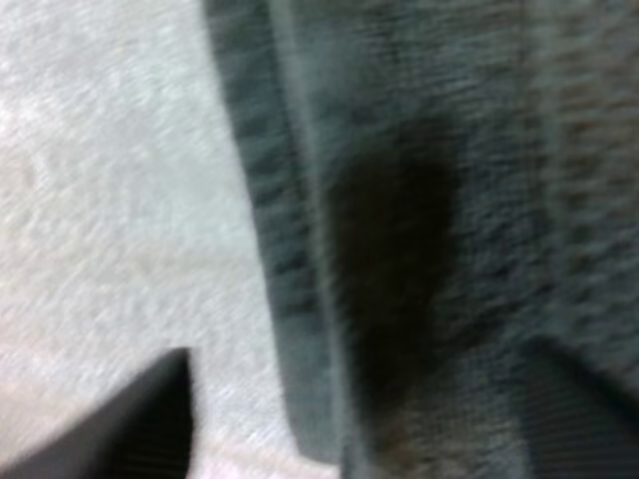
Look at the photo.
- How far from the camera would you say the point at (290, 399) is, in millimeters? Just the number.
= 162
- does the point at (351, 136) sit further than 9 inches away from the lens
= no
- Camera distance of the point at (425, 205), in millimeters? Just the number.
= 122
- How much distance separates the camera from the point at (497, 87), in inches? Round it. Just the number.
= 5
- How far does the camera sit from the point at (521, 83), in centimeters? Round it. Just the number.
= 12
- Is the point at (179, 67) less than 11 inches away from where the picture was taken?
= yes
